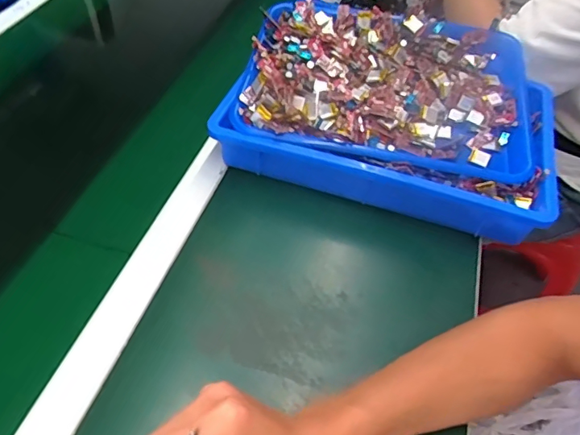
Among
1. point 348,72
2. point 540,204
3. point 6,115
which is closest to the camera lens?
point 540,204

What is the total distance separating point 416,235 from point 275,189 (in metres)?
0.166

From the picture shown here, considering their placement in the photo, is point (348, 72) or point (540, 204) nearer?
point (540, 204)

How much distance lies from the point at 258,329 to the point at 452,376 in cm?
16.9

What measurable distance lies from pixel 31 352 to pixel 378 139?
0.486 m

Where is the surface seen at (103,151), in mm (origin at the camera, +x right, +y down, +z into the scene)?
(-630, -224, 1642)

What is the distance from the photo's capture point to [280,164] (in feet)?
1.758

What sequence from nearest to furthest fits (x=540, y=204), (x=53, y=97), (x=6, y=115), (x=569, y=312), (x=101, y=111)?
(x=569, y=312)
(x=540, y=204)
(x=6, y=115)
(x=53, y=97)
(x=101, y=111)

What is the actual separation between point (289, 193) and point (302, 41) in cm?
19.8

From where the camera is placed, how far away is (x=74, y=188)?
1.496 m

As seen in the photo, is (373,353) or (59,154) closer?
(373,353)

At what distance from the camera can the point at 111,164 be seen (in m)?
1.657

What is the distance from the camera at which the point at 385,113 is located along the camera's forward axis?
1.782 feet

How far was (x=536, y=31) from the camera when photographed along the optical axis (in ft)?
2.041

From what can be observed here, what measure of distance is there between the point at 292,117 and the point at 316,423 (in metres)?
0.317

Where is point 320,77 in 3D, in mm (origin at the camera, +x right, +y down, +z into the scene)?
(36, -166, 579)

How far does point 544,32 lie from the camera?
2.029ft

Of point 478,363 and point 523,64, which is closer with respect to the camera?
point 478,363

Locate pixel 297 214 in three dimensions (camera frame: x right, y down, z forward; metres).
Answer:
(0.008, -0.003, 0.546)

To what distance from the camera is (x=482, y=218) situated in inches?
19.80

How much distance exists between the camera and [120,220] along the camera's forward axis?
1.633m

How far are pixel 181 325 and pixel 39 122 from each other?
1.151 meters

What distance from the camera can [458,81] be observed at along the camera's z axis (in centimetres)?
59.2
